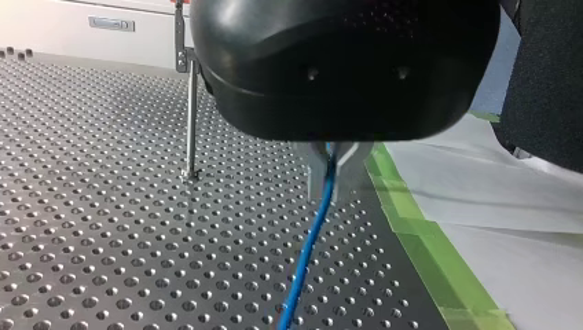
nearer item, the perforated grey metal desk near (84, 206) vs point (223, 146):
perforated grey metal desk near (84, 206)
depth to the slim upright metal post near (191, 116) (centimeters):
39.3
depth order point (58, 161) vs point (58, 33) - farther:
point (58, 33)
camera range gap point (543, 65) over point (389, 154) (centimeters):
13.8
